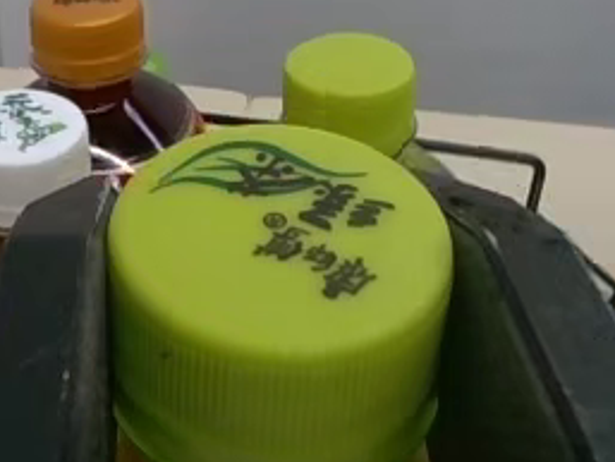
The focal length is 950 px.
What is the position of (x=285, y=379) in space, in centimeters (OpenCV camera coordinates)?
(-0.2, 1.1, 7.5)

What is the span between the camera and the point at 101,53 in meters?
0.22

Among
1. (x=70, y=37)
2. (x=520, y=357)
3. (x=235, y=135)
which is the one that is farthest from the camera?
(x=70, y=37)

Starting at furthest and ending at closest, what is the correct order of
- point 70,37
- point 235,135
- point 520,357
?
point 70,37 > point 235,135 > point 520,357

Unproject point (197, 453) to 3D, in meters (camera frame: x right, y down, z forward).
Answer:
(-0.009, 0.019, 0.082)

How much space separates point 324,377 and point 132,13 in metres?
0.17

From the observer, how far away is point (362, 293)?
79 mm

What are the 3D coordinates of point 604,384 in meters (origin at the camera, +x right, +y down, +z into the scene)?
(0.020, 0.010, 0.067)

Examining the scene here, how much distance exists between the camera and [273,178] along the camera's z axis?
0.300 feet

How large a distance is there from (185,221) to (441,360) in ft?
0.09

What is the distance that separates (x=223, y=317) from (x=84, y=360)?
0.01 meters

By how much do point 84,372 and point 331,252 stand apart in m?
0.03

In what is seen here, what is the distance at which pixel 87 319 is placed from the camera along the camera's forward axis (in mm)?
71

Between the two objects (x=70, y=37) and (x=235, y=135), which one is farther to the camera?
(x=70, y=37)

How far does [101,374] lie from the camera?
7.7 cm

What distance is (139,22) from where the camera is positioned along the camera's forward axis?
0.23 meters

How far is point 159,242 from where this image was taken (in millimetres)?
83

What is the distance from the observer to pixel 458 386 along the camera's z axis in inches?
3.29

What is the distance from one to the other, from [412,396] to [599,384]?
1.9 cm

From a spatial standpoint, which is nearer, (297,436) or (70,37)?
(297,436)

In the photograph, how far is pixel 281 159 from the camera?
9.4 centimetres

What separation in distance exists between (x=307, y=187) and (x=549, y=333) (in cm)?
2.8
